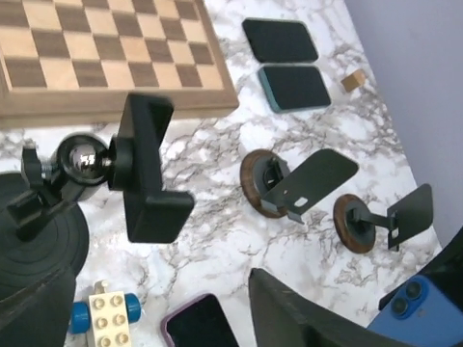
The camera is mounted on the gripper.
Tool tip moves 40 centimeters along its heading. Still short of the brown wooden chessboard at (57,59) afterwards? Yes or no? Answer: no
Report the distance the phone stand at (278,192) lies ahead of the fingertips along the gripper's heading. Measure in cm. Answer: 23.4 centimeters
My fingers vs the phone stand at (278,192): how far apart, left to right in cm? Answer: right 12.4 centimeters
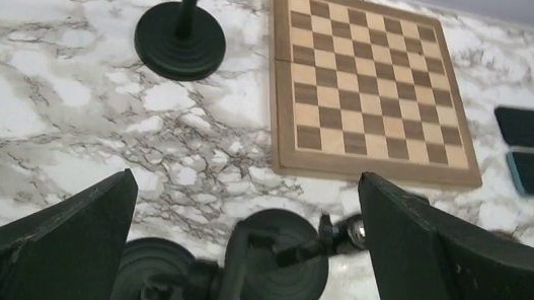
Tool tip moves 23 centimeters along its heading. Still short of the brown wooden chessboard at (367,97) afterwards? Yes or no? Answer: yes
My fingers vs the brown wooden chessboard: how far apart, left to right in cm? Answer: right 14.5 centimeters
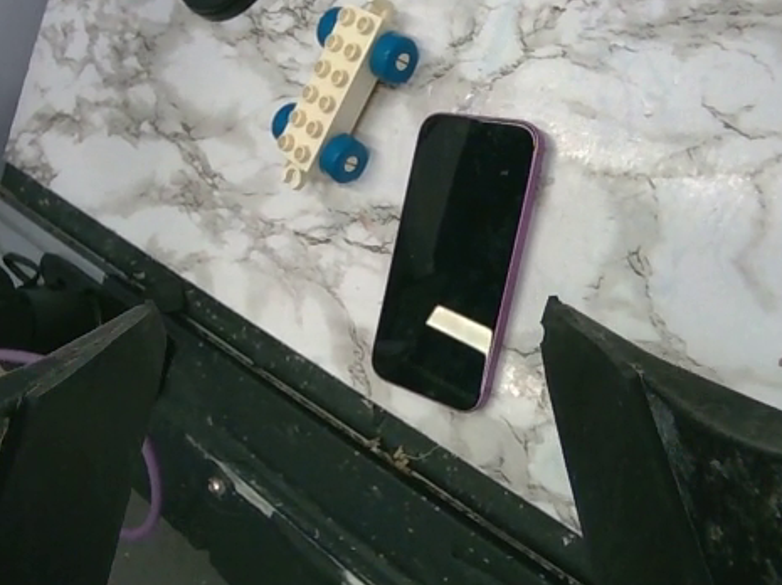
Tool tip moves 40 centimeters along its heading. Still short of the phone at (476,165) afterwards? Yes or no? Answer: no
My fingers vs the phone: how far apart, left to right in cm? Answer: right 5.7 centimeters
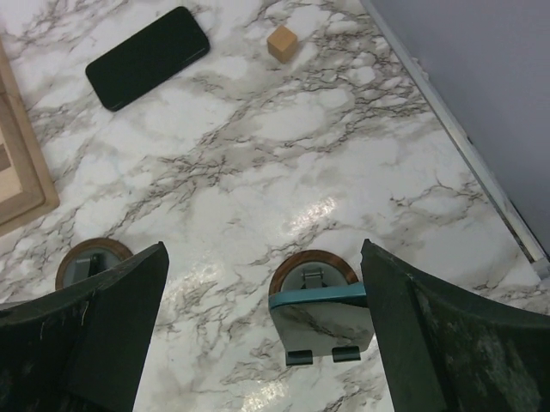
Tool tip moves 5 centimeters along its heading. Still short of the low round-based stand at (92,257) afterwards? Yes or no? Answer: yes
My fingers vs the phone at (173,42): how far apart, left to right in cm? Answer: left 11.5 centimeters
